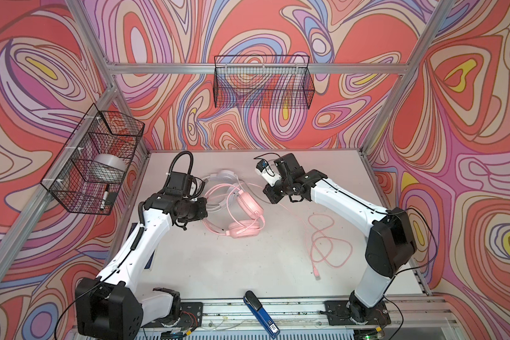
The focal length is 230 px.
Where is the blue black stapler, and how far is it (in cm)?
(268, 323), 69.3 cm
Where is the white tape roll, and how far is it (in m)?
(103, 167), 0.709 m
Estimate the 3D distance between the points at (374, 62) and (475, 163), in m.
0.53
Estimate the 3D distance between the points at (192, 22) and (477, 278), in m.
1.22
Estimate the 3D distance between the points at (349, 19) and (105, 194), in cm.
104.2
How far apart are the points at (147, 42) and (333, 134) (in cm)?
95.8
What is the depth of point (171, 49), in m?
0.89
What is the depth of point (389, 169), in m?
1.09
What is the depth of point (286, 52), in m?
0.92
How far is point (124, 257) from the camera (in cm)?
44.1
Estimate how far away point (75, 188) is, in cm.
71.9
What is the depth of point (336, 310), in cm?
74.9
